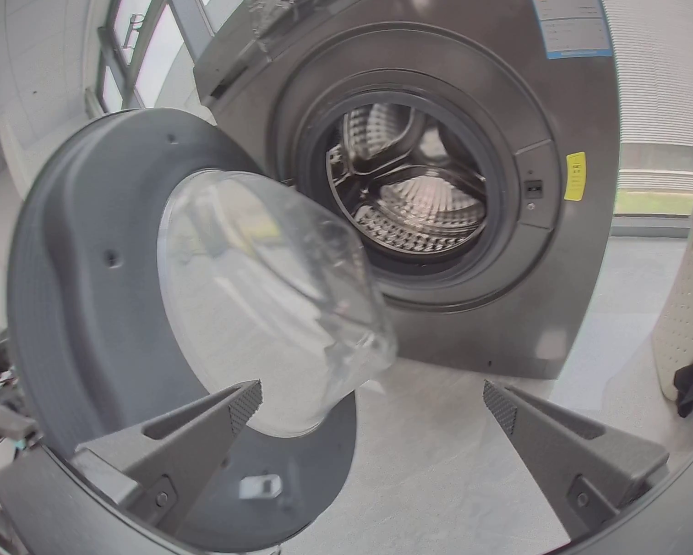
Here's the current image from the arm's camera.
(1) what depth is the spot at (232, 102) at
Solution: 321 mm
(2) I'd like the distance from the camera to the spot at (414, 195).
Solution: 594 mm
(3) What depth does the camera see the spot at (566, 159) at?
Solution: 163 mm
(4) Not the pixel distance, the real one: how far is the spot at (380, 243) from the spot at (414, 195)?
Solution: 214 mm
